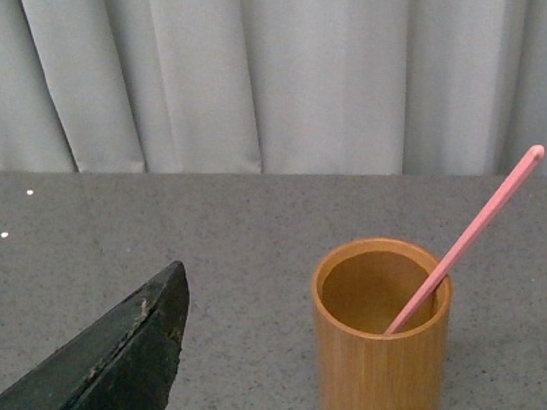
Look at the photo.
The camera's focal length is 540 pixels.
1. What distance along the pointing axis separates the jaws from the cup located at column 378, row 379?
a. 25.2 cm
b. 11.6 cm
b
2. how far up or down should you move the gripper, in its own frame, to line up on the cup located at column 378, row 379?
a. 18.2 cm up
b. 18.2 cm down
b
